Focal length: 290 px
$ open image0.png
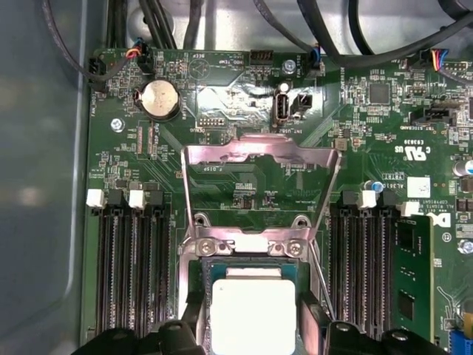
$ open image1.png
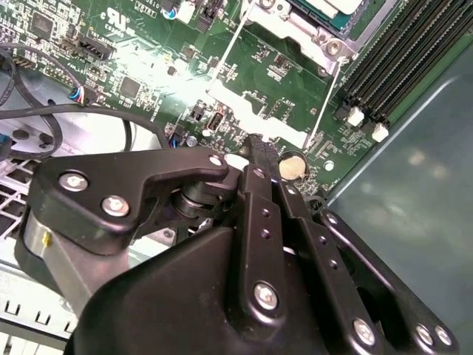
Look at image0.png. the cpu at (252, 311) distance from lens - 5.8 in.
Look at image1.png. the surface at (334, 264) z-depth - 3.4 in.
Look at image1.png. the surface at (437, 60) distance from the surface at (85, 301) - 8.3 in.
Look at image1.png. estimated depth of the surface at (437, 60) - 6.8 in.
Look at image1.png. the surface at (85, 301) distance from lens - 2.5 in.
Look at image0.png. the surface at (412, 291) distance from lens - 5.5 in.
